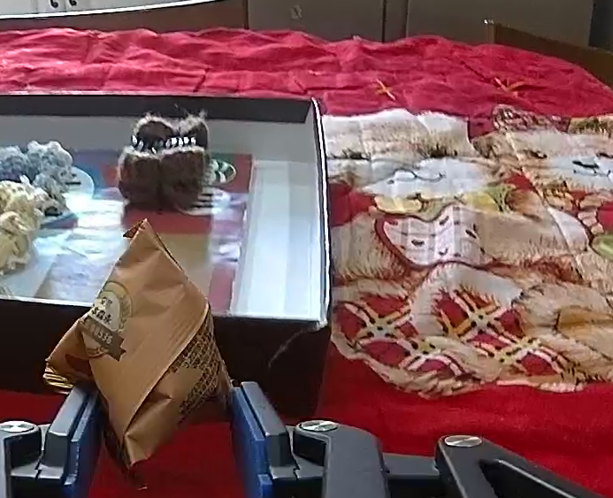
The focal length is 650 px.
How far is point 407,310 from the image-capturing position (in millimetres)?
277

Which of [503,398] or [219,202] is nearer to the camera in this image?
[503,398]

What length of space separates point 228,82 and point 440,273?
0.984ft

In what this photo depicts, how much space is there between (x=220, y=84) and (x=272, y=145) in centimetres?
15.5

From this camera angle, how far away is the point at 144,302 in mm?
132

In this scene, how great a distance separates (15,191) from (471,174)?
0.868 feet

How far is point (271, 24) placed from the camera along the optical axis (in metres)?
1.422

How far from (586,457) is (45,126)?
347 mm

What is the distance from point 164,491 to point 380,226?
0.188m

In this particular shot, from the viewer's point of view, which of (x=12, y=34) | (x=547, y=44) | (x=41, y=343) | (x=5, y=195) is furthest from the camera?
(x=547, y=44)

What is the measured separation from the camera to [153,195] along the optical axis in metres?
0.323

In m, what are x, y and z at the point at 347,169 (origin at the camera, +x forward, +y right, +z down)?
(0.388, 0.025, -0.046)

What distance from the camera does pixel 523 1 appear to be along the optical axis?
1397 mm

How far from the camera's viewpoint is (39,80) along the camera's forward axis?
51.1cm

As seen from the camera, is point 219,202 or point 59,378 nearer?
point 59,378

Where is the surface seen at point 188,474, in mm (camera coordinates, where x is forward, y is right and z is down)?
(195, -35, 70)

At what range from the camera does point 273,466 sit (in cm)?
10.0

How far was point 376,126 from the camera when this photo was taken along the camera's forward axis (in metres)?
0.441

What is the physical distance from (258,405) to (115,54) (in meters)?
0.528

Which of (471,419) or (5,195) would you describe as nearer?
(471,419)

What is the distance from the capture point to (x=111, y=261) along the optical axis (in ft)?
0.936

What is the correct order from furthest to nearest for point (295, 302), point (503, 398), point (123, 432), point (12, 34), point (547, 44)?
point (547, 44)
point (12, 34)
point (295, 302)
point (503, 398)
point (123, 432)

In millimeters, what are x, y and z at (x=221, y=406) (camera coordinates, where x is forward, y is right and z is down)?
(136, -17, 33)
